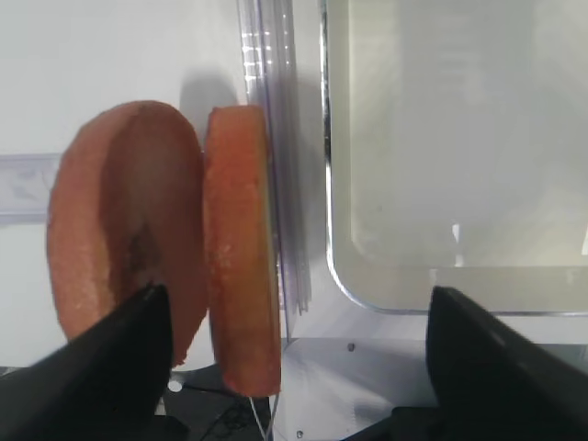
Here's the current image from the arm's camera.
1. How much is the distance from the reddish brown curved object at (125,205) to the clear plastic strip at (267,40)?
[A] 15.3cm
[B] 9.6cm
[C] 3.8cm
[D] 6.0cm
[B] 9.6cm
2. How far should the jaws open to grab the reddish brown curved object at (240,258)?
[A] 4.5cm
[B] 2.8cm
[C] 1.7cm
[C] 1.7cm
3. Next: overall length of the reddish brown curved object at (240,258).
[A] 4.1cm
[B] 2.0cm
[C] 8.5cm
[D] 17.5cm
[C] 8.5cm
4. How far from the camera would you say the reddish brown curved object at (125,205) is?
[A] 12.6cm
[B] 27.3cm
[A] 12.6cm
